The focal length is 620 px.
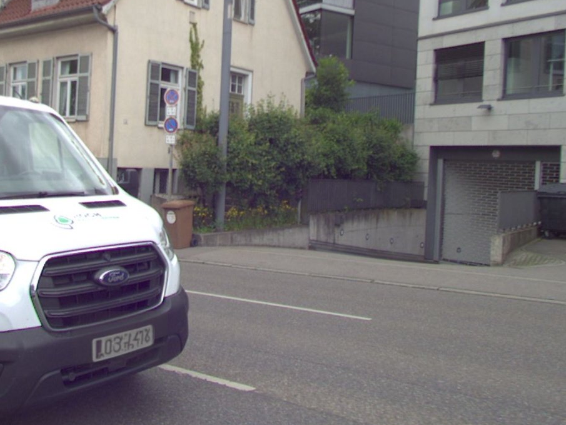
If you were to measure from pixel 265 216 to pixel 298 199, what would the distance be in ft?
4.01

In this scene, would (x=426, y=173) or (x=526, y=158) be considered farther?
(x=426, y=173)

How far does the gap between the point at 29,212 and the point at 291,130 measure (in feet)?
43.2

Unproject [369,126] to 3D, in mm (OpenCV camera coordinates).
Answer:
(2862, -2859, 21875)

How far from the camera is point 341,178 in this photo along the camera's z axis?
21.2 m

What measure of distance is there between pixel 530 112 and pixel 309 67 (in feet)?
25.9

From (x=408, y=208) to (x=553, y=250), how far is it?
852cm

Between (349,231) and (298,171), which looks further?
(349,231)

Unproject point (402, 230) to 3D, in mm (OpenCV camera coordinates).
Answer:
(4185, 596, 23588)

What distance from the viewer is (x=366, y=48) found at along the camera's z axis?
34.9 metres

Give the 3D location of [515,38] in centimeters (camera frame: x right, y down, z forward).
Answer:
(759, -565, 2194)

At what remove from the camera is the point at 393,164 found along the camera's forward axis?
23662 millimetres

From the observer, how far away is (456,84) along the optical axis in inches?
1005

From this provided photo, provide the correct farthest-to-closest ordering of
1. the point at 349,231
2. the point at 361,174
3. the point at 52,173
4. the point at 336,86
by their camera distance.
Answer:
the point at 336,86, the point at 361,174, the point at 349,231, the point at 52,173

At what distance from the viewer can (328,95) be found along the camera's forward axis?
87.9 feet

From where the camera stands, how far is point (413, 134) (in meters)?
24.9

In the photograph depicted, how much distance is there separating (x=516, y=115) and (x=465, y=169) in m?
4.03

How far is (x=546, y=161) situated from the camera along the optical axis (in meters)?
26.2

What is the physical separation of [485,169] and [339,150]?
8251mm

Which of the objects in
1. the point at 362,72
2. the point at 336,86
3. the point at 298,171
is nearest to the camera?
the point at 298,171

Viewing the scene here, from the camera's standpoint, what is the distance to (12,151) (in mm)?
5250

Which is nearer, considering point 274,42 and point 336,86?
point 274,42

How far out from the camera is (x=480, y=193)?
25757mm
